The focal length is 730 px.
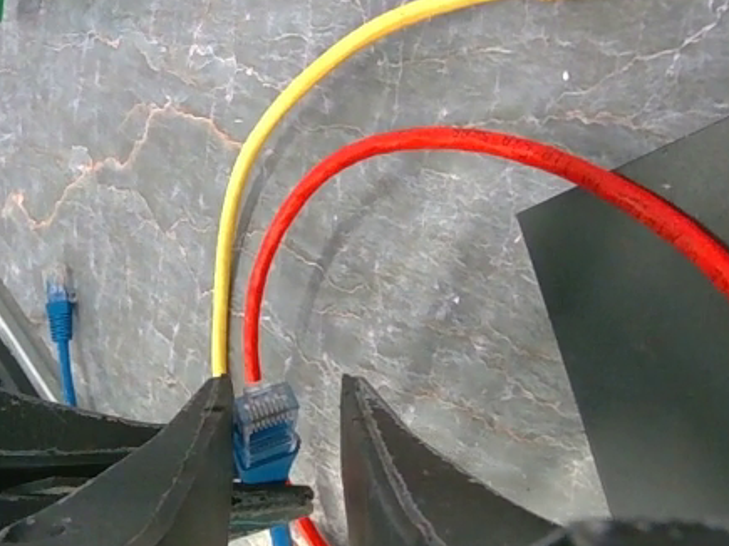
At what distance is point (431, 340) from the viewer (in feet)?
0.762

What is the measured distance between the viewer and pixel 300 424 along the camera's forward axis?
27.3 cm

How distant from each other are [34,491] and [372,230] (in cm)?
14.4

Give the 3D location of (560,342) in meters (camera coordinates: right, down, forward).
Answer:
(0.046, 0.017, 0.177)

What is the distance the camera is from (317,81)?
0.245m

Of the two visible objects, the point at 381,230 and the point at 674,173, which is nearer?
the point at 674,173

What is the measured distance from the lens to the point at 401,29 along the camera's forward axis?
0.786ft

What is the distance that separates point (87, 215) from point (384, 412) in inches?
12.26

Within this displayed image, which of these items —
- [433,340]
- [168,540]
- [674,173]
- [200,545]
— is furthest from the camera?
[433,340]

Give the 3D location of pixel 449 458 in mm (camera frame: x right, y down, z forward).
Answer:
(26, 58, 228)

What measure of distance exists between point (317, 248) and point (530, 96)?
0.310ft

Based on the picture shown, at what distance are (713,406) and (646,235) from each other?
0.125 feet

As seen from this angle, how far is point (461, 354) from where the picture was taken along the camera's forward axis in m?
0.225

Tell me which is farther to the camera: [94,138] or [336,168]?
[94,138]

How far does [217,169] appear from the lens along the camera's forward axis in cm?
30.6

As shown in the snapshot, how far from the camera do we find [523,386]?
211mm

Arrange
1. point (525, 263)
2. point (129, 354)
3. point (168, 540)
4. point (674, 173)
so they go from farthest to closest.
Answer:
point (129, 354) > point (525, 263) > point (674, 173) > point (168, 540)

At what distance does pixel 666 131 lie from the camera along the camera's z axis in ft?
0.608

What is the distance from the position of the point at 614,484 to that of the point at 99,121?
31.2 centimetres

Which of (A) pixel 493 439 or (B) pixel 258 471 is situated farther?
(A) pixel 493 439

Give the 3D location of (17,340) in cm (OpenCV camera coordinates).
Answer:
(-22.7, 4.4, 45.2)

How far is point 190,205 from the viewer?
319mm

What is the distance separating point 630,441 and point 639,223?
0.158ft
